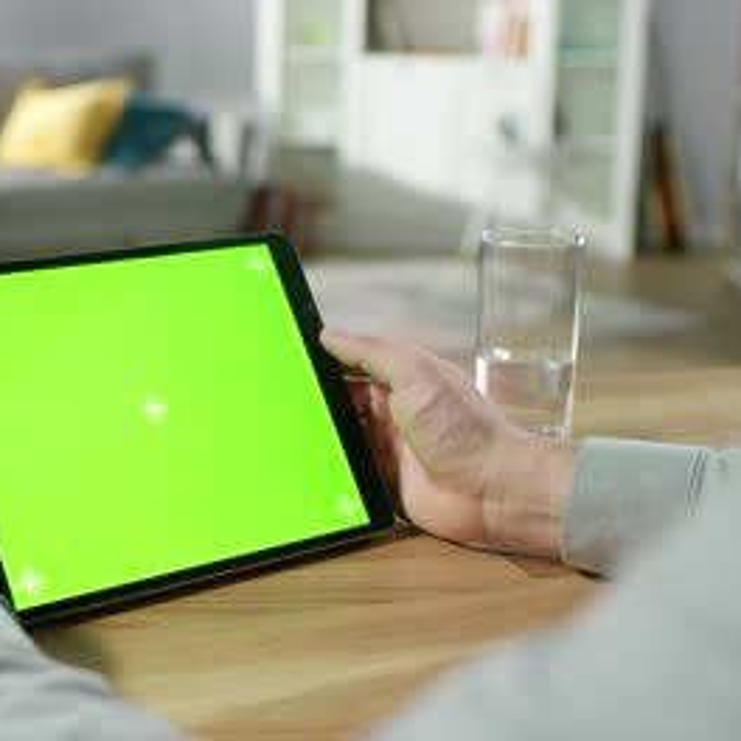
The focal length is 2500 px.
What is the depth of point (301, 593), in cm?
139.0
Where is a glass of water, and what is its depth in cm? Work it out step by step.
Position in the image: (531, 324)
Opposite edges: (529, 228), (531, 430)
Span in the image = √((531 - 529)² + (430 - 228)²) = 202 px
True span ≈ 13.2 cm
Distance = focal length × true span / span in the image = 2500 × 13.2 / 202 = 163.4 cm
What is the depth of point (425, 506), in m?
1.482
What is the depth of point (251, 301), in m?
1.488
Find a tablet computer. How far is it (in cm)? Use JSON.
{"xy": [136, 416], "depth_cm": 141.2}
